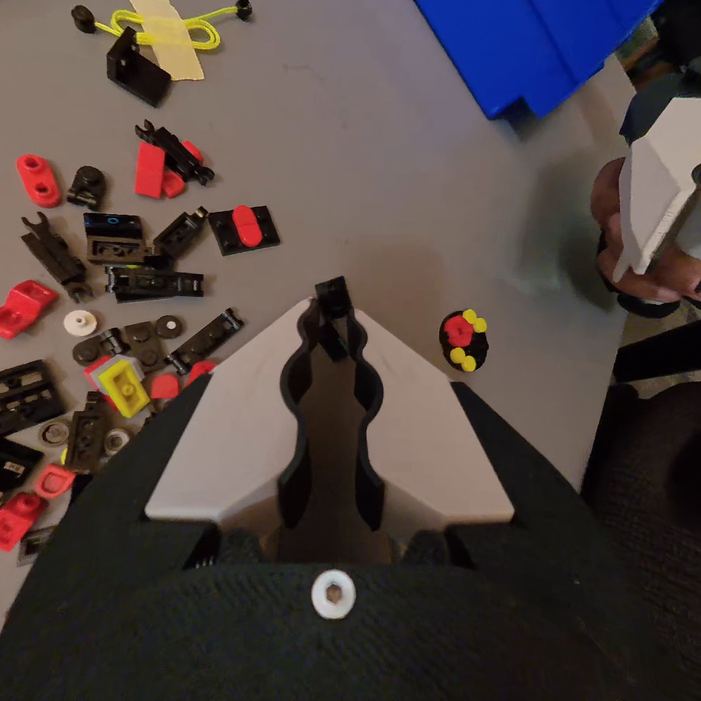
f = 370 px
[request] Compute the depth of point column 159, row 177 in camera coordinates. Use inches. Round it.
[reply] 5 inches
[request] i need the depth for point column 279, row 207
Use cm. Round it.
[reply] 15 centimeters
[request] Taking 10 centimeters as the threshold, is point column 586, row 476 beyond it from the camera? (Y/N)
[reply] Y
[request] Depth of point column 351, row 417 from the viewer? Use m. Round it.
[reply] 0.15 meters
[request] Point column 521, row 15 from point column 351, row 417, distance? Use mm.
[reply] 231 millimeters
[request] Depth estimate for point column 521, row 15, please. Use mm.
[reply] 197 millimeters
